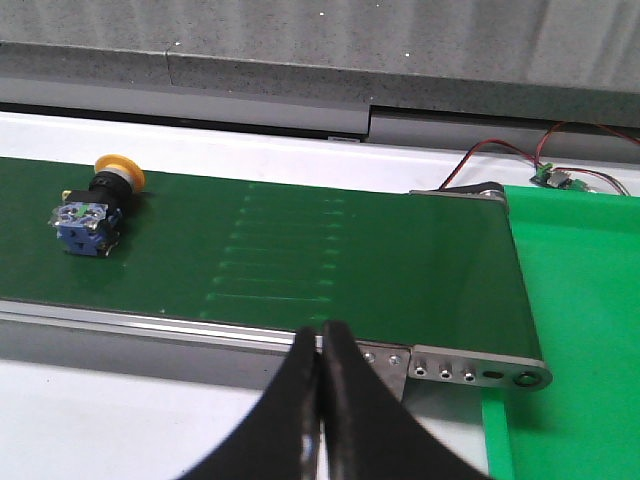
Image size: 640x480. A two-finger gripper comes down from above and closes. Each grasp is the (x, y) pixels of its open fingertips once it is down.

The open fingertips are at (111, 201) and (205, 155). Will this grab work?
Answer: No

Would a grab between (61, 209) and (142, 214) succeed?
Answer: Yes

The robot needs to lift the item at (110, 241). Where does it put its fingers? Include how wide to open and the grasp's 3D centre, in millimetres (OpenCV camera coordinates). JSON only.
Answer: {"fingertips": [[46, 212], [152, 218]], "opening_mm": 76, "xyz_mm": [-159, -10, 350]}

